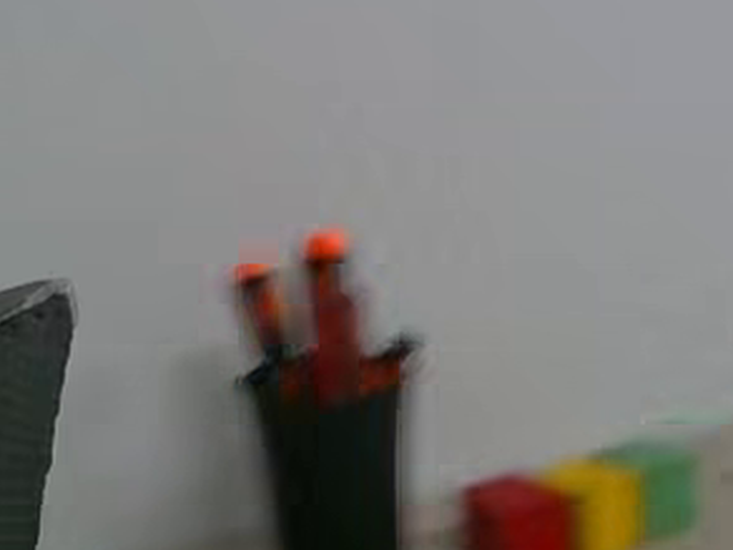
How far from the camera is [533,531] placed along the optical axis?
1.628ft

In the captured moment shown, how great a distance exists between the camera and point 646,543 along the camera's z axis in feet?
1.703

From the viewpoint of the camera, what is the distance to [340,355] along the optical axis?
444mm

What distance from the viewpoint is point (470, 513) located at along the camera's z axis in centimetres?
51.2
